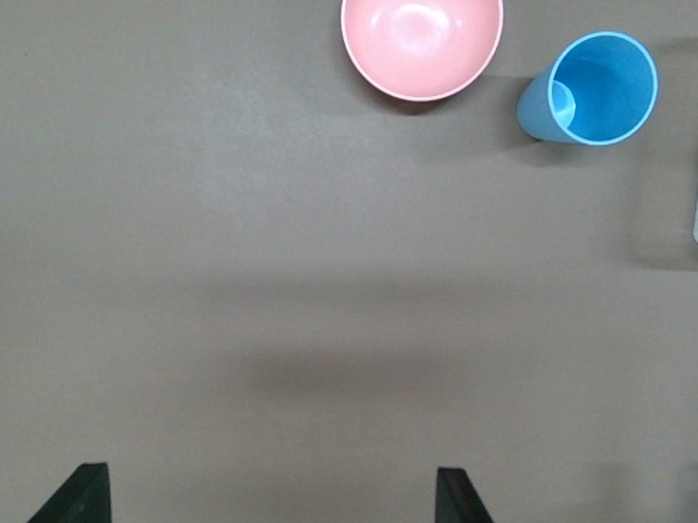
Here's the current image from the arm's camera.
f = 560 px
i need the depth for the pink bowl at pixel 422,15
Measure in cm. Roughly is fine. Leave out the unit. 51
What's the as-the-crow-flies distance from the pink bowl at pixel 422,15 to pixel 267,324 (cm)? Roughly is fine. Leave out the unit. 32
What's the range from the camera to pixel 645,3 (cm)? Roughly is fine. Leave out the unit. 53
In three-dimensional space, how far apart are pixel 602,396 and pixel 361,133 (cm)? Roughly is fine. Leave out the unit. 36
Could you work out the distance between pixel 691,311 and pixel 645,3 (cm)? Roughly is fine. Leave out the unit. 30
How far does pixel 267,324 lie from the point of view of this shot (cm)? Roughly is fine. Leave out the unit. 55
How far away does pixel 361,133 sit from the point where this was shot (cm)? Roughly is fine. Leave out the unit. 53
